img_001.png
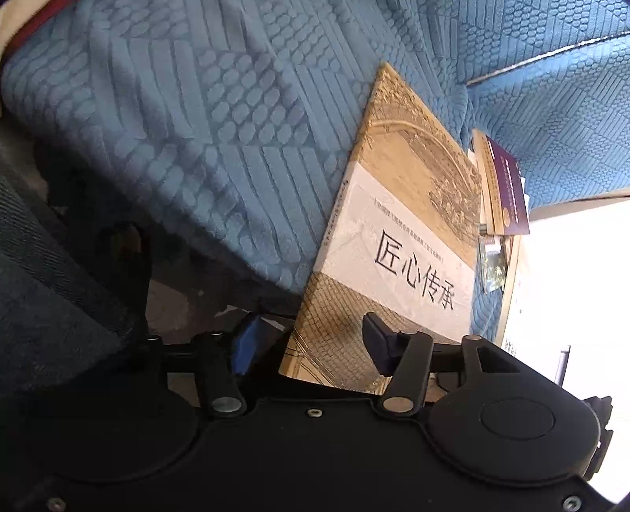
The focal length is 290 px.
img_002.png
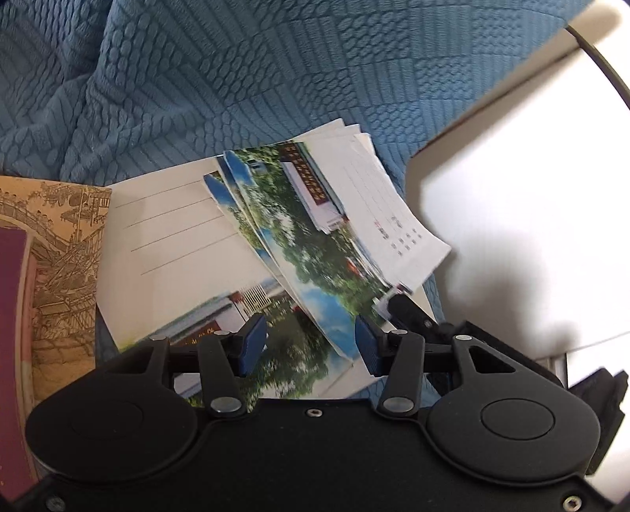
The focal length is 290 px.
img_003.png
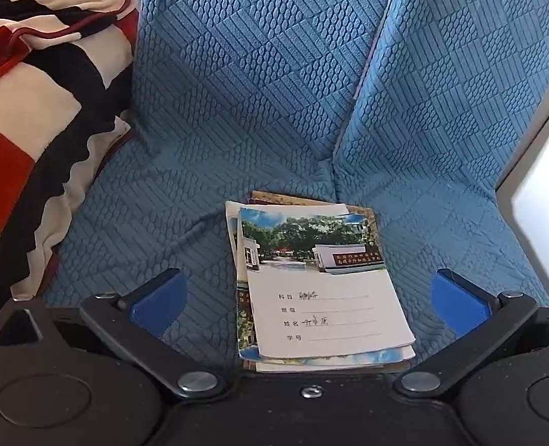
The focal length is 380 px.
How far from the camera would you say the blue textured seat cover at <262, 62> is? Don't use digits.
fifty-five centimetres

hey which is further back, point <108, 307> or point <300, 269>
point <300, 269>

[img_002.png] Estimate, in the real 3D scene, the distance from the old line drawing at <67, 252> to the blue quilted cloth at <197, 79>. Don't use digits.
seventeen centimetres

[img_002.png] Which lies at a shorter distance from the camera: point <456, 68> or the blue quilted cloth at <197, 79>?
the blue quilted cloth at <197, 79>

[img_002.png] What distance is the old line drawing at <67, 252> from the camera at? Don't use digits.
twelve centimetres

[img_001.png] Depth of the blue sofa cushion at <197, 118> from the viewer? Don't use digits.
thirteen centimetres

